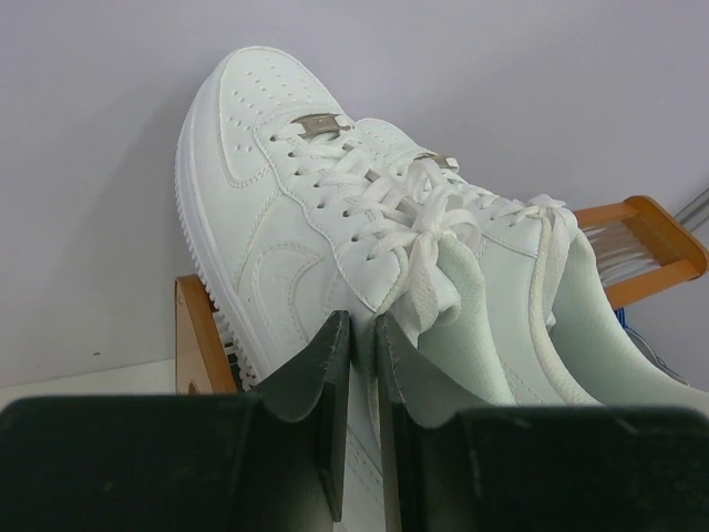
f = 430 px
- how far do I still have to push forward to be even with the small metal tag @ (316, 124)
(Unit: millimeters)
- Looks like 109 millimeters.
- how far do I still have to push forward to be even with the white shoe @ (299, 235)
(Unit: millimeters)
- Looks like 43 millimeters.
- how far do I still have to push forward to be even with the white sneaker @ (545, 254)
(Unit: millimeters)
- Looks like 42 millimeters.
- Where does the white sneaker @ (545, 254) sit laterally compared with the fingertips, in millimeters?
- Something like 78 millimeters to the right.
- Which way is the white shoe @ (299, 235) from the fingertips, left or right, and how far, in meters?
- Approximately 0.026 meters to the left.
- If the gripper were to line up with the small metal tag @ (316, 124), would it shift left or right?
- From what I can see, left.
